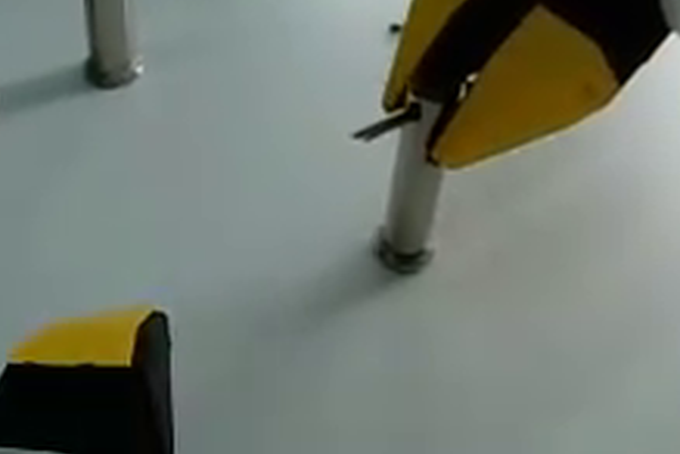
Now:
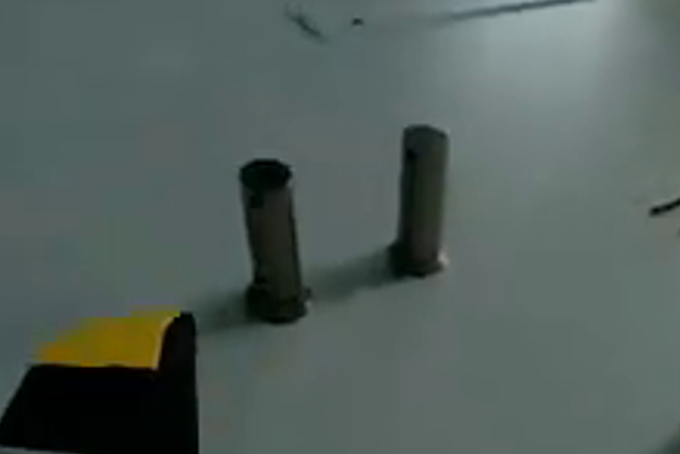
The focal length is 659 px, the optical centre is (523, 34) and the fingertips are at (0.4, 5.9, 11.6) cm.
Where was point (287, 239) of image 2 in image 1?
out of view
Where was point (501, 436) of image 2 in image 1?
[151, 248]
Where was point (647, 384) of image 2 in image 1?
[329, 197]
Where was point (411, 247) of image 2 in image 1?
[100, 54]
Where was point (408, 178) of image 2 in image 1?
out of view
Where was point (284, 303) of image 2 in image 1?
out of view
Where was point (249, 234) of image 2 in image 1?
out of view
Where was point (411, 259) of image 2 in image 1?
[101, 68]
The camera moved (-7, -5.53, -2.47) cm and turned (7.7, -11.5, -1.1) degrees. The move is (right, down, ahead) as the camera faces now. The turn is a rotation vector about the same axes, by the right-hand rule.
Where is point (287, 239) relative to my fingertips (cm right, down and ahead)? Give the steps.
In image 1: out of view, so can't triangulate
Depth ≈ 22.1 cm
Right of the camera ≈ -8.6 cm
Down from the camera ≈ 7.5 cm
Offset = (right, down, depth) − fingertips = (-8.6, 7.5, 22.1) − (0.4, 5.9, 11.6) = (-9.0, 1.6, 10.5) cm
Is that point where the fingertips would close? no
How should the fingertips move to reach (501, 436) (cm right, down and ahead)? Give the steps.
In image 1: (151, 248)
Lens distortion: too large to triangulate
Depth ≈ 19.9 cm
Right of the camera ≈ -0.8 cm
Down from the camera ≈ 14.0 cm
Offset = (right, down, depth) − fingertips = (-0.8, 14.0, 19.9) − (0.4, 5.9, 11.6) = (-1.2, 8.1, 8.3) cm
Is that point where the fingertips would close? no
